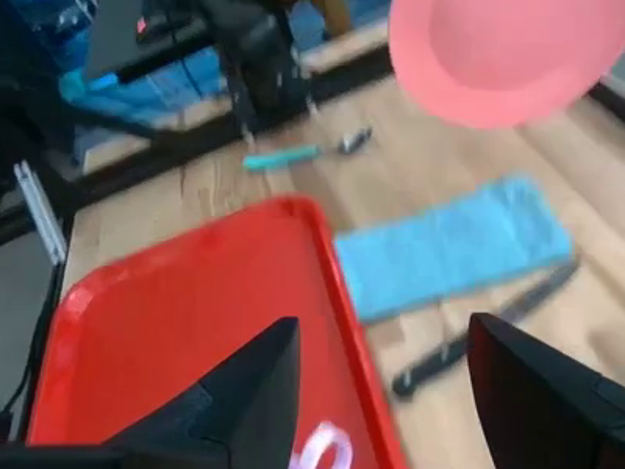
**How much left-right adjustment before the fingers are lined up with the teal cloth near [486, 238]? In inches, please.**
right by 5.6 in

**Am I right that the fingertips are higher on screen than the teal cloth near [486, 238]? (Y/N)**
N

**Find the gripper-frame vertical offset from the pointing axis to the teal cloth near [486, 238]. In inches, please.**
down by 4.5 in

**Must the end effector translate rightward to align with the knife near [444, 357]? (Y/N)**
Y

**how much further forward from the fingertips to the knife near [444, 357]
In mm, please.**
281 mm

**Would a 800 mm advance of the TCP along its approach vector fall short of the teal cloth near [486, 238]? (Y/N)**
N

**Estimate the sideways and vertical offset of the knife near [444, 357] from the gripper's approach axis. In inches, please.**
right by 3.3 in, down by 7.3 in

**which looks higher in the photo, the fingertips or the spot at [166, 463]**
the fingertips

